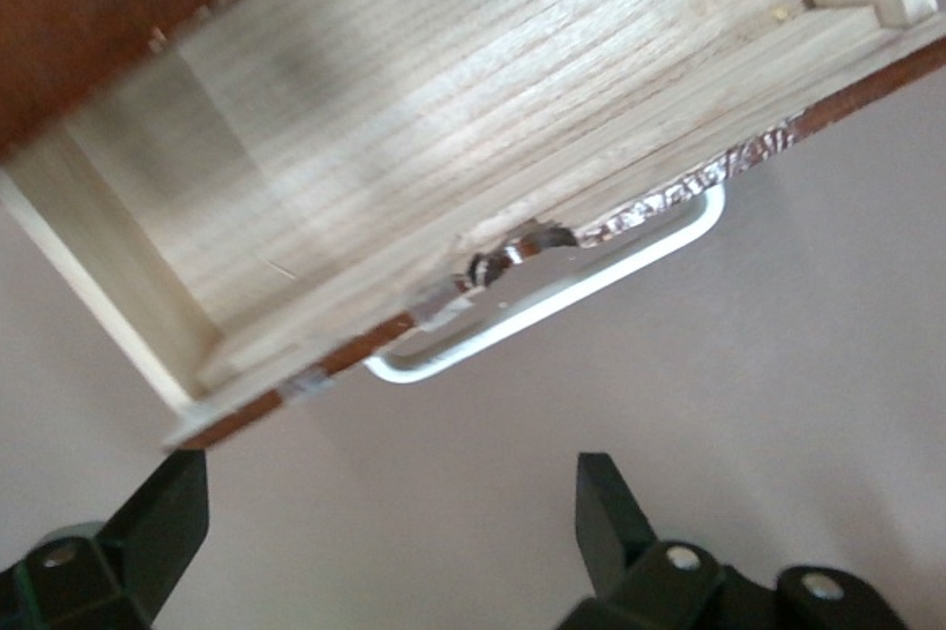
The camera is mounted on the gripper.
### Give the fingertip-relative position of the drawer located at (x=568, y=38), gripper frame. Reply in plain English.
Approximately 7 cm right, 14 cm up and 11 cm forward.

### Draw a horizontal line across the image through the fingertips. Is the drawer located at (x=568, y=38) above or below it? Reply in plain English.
The drawer located at (x=568, y=38) appears above the fingertips in the image.

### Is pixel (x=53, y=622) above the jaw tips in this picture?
No.

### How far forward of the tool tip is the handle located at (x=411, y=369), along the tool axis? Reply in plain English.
Roughly 11 cm ahead of the tips.

